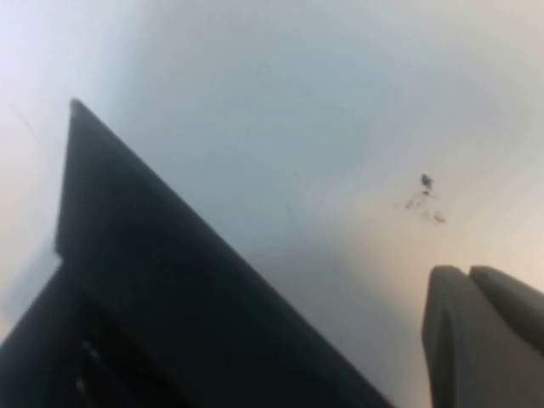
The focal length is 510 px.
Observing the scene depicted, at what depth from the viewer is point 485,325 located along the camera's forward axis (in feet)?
0.304

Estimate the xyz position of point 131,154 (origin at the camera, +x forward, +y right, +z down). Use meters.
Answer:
(0.199, -0.053, -0.023)

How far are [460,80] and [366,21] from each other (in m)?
0.035

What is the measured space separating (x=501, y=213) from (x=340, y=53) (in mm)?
73

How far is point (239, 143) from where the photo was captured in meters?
0.186

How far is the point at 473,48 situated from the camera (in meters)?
0.160

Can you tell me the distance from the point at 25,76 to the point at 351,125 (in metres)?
0.133

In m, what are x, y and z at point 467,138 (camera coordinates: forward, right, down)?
(0.163, 0.062, -0.024)

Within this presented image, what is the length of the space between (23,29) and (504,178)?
0.613 ft

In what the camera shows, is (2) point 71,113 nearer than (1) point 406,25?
No

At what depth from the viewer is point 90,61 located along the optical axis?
0.199 meters

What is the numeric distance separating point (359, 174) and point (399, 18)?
2.00 inches

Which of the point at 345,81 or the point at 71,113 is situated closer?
the point at 345,81

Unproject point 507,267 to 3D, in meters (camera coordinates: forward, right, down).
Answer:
(0.164, 0.075, 0.017)

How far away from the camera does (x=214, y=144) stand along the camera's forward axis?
18.8 centimetres

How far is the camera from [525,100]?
0.157m

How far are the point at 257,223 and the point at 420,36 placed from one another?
0.270 ft

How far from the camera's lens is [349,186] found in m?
0.176

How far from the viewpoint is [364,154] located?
6.82 inches

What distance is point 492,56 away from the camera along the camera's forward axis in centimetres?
15.8

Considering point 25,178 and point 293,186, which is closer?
point 293,186
